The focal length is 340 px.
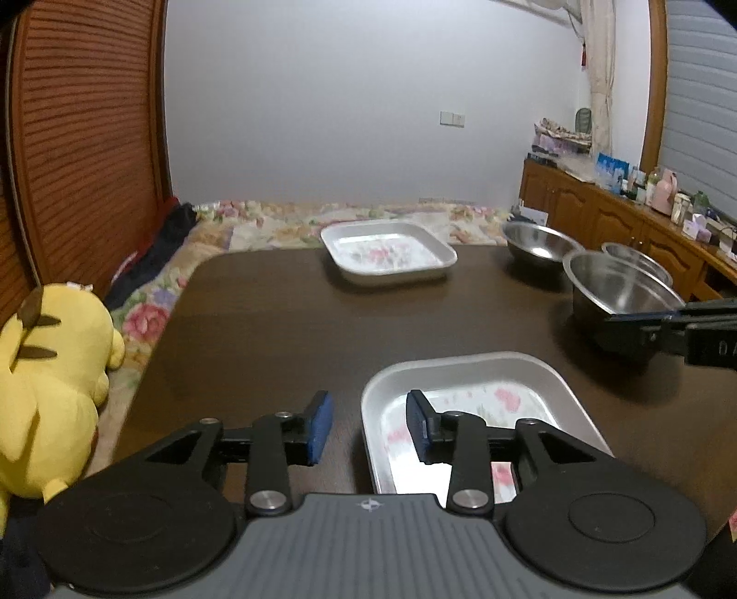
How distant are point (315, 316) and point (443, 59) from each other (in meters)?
2.067

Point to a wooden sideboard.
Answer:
(645, 217)

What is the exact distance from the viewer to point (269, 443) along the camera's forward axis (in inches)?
3.23

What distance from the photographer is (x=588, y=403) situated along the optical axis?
0.745 ft

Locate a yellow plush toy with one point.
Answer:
(51, 387)

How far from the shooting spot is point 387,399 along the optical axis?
20.6 centimetres

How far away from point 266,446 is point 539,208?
2262 millimetres

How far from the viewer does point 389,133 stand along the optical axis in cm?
183.2

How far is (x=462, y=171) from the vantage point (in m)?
2.022

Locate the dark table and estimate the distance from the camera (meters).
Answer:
(277, 323), 0.296 meters

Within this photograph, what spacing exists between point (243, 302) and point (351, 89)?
1863 millimetres

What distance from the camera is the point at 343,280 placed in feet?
1.191

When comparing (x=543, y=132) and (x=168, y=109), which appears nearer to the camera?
(x=168, y=109)

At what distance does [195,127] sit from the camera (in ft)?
5.255

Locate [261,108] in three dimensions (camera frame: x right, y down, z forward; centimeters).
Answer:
(-64.1, -122.1, 162.0)

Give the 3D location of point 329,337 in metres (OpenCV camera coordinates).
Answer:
(-0.036, 0.013, 0.282)

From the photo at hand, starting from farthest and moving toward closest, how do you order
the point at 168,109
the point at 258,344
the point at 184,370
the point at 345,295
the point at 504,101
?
the point at 504,101
the point at 168,109
the point at 345,295
the point at 258,344
the point at 184,370

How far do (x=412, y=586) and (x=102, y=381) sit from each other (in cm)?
62.3

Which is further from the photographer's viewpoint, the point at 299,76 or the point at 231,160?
the point at 231,160

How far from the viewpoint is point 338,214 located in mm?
1308
